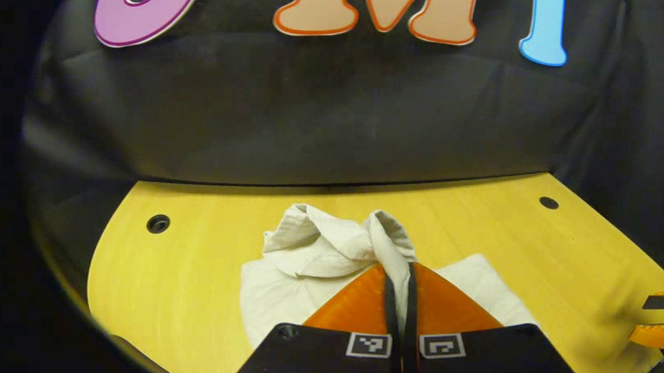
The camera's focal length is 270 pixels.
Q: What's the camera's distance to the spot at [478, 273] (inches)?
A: Around 12.6 inches
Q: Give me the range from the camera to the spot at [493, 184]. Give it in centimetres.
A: Around 53.0 centimetres
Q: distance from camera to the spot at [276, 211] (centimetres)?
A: Around 47.0 centimetres
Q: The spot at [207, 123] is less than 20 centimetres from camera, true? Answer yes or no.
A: No
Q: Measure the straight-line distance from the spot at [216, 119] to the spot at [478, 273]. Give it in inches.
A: Around 18.8 inches
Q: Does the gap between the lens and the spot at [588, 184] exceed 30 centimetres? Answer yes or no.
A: Yes
